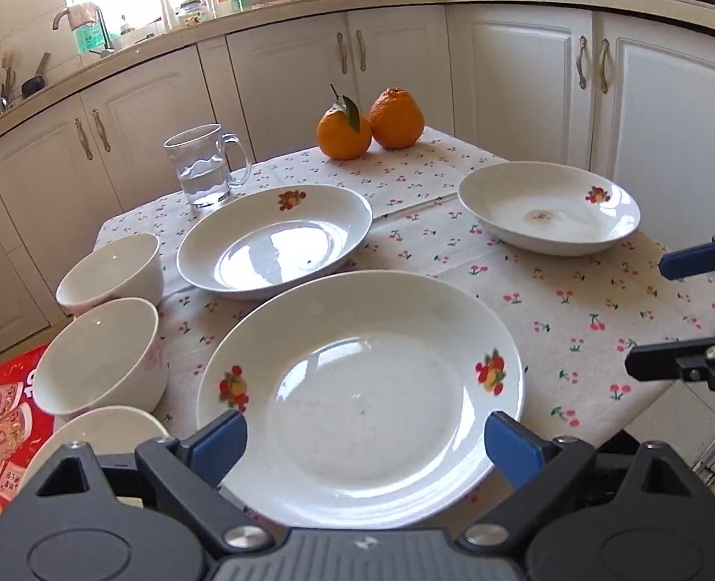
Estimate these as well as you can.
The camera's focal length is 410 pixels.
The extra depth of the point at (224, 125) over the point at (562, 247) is 33.3 inches.
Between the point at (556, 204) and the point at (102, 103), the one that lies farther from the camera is the point at (102, 103).
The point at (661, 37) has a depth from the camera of 22.4 inches.
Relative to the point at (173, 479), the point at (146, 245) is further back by 10.8 inches.
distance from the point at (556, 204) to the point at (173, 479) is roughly 17.1 inches
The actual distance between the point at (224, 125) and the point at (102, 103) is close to 15.6 inches.
